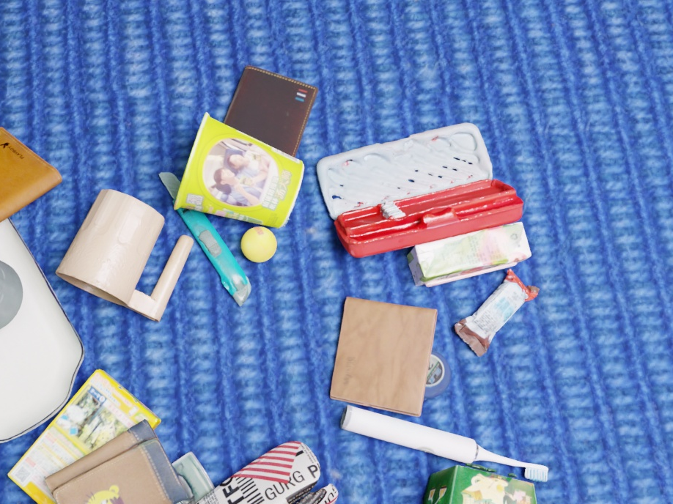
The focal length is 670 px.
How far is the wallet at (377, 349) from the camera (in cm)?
72.3
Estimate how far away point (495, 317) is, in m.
0.735
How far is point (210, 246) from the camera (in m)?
0.767
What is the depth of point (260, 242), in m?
0.736
